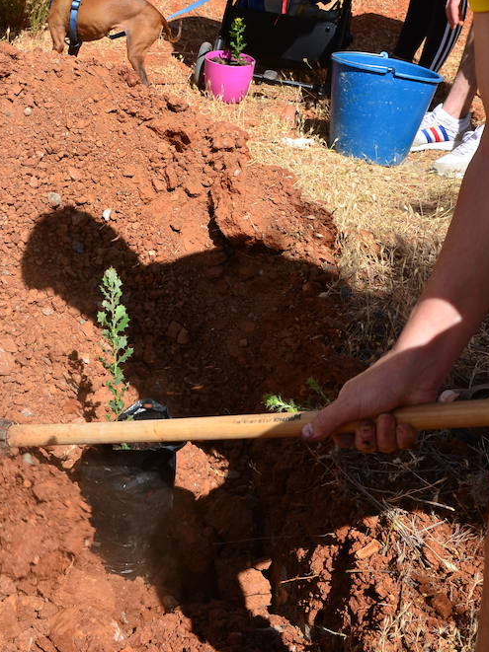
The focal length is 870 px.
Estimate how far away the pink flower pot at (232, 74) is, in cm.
495.3
